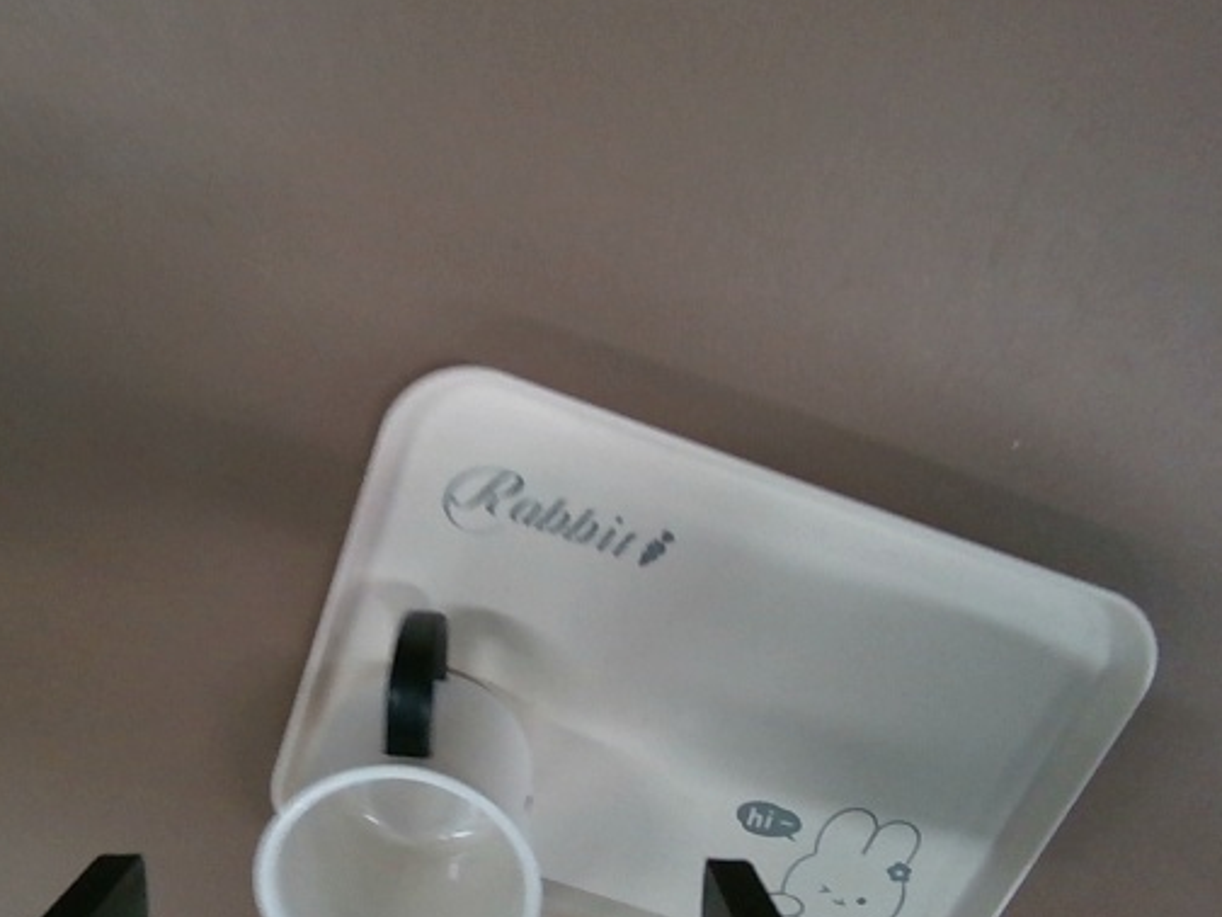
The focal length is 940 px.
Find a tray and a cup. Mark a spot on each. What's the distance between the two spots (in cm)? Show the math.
Tray: at (752, 665), depth ≈ 37.2 cm
Cup: at (396, 872), depth ≈ 37.8 cm
Offset across the image ≈ 16.5 cm
Depth offset = 37.8 - 37.2 = 0.6 cm
Distance = sqrt(offset across the image^2 + depth offset^2) = sqrt(16.5^2 + 0.6^2) = 16.5 cm
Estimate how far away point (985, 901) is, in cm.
39.7
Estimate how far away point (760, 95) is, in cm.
31.0
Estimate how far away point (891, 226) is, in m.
0.320
